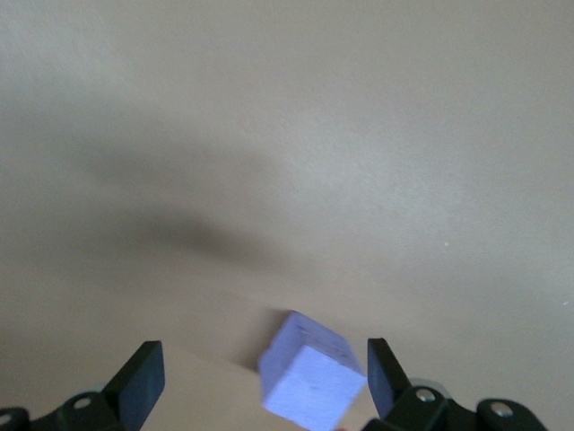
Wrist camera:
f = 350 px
- gap fingertips the purple block: 0.104 m
